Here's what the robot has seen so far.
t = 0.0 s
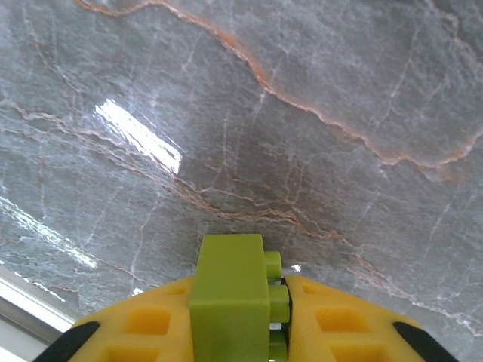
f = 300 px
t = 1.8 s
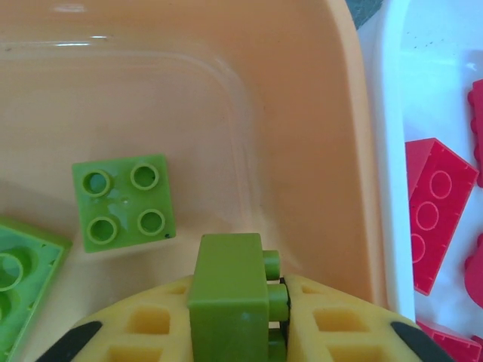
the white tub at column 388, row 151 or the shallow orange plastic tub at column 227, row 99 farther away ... the shallow orange plastic tub
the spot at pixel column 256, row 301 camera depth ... 69mm
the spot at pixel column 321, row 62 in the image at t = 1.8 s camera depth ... 84mm
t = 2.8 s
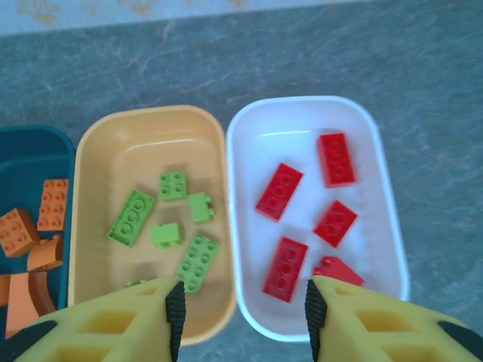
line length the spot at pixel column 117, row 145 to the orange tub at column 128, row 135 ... 18mm
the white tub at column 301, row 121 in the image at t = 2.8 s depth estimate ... 366mm
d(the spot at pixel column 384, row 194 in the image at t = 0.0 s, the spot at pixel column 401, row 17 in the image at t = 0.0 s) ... 49mm
